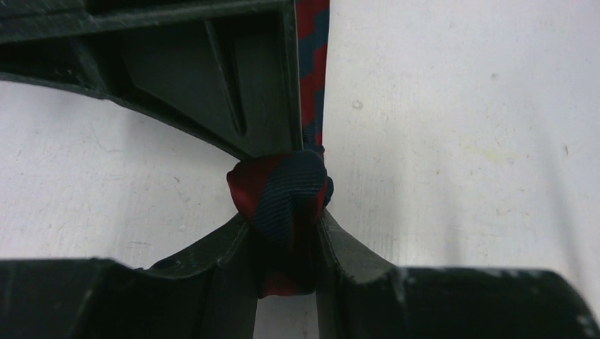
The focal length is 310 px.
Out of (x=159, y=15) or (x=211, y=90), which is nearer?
(x=159, y=15)

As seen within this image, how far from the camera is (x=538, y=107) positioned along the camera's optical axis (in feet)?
0.584

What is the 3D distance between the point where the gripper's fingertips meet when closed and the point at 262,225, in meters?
0.041

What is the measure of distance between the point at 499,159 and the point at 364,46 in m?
0.102

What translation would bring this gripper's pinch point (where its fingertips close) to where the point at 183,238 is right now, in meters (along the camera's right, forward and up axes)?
(-0.052, 0.003, -0.016)

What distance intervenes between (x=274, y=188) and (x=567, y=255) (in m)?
0.157

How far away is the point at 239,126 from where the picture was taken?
0.378ft

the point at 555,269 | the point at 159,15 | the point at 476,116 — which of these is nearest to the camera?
the point at 159,15

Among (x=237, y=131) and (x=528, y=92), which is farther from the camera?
(x=528, y=92)

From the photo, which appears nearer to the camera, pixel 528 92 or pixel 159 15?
pixel 159 15

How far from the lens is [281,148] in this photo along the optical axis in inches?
4.80

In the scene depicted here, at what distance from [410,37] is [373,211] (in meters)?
0.114

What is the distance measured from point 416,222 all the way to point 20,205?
0.205 meters

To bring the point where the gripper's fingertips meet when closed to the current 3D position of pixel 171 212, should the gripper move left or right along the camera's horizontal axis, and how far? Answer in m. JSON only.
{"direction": "left", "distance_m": 0.060}

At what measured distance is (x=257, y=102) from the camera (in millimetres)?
109

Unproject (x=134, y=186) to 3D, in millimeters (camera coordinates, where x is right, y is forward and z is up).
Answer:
(-86, 160, -7)

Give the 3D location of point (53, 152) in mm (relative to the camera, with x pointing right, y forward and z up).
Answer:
(-133, 165, 11)

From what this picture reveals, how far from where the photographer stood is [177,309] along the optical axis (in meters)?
0.051

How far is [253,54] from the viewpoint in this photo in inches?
3.84

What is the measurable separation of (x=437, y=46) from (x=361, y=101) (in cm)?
6.3

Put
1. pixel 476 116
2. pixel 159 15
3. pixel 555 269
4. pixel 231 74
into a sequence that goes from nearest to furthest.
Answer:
pixel 159 15 < pixel 231 74 < pixel 555 269 < pixel 476 116

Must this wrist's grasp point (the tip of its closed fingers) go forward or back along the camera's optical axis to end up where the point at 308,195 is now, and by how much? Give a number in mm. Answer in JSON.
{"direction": "back", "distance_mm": 40}

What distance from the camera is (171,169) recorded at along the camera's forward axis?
0.163 metres

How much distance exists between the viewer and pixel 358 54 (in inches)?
7.32

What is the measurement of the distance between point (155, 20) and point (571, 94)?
22.5 cm

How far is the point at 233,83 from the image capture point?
103 millimetres

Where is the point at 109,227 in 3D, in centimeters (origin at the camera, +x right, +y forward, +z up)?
(-9.6, 15.3, -2.8)
